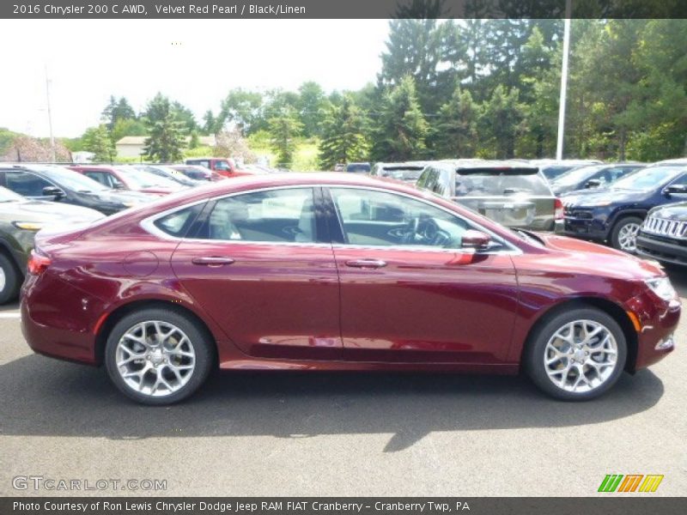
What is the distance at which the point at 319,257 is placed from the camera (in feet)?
13.1

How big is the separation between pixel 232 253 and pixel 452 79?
5547 cm

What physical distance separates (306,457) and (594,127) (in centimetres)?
4075

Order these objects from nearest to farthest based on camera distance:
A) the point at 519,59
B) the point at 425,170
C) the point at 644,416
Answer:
1. the point at 644,416
2. the point at 425,170
3. the point at 519,59

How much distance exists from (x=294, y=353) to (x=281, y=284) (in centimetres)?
51

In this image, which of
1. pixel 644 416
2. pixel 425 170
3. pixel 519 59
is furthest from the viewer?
pixel 519 59

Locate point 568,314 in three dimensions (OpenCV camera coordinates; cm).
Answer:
(160, 41, 409)

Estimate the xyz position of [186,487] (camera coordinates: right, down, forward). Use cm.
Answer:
(-85, 125, 313)

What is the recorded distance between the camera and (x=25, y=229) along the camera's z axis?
6820 mm

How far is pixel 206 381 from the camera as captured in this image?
4570 millimetres

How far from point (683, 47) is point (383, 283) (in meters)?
31.2

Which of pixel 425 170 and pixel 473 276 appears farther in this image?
pixel 425 170

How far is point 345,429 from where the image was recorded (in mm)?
3783

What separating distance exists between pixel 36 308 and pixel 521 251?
348cm

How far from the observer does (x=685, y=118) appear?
28.5m

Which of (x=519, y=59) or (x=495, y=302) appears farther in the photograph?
(x=519, y=59)

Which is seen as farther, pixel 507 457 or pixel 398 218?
pixel 398 218

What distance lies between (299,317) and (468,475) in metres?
1.52

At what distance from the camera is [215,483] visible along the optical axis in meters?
3.16

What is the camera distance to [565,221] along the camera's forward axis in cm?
1083

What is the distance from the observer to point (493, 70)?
187 ft

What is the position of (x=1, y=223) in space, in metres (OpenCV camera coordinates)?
(-4.04, -0.40, 6.80)

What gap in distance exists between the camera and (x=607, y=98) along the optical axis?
115ft
